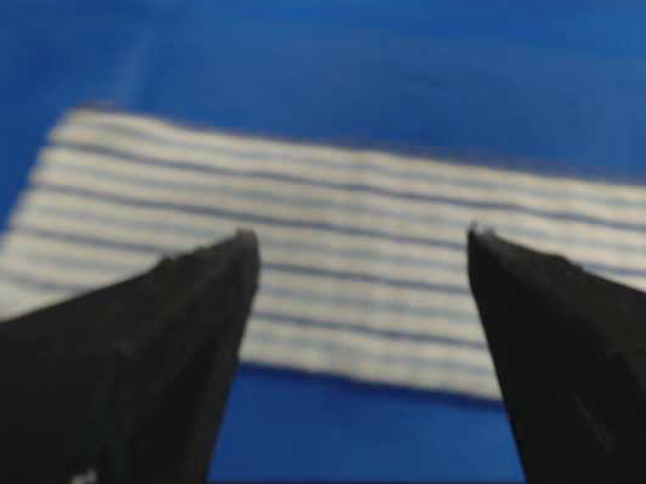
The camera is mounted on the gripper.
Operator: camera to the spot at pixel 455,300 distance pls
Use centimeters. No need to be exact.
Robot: approximately 36 centimeters
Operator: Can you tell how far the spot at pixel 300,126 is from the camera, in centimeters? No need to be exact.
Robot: approximately 43 centimeters
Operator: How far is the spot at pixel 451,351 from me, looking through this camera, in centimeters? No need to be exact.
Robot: approximately 35 centimeters
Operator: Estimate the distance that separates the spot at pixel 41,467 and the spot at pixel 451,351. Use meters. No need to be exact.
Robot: approximately 0.28 meters
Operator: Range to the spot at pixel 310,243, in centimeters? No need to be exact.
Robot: approximately 39 centimeters
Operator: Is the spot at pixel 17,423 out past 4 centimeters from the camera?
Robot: yes
